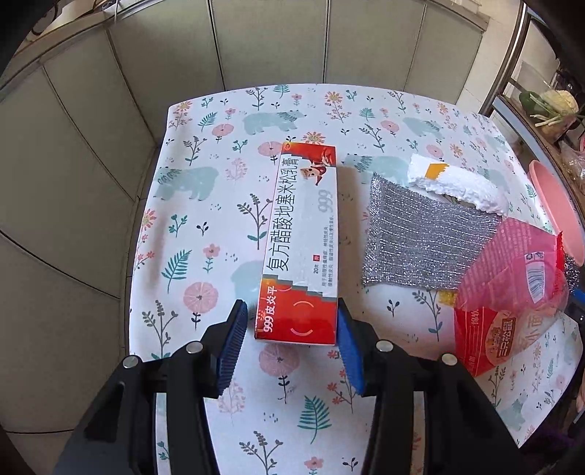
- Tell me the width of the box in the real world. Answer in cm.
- 3.8 centimetres
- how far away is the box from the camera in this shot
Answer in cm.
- 11.0 centimetres
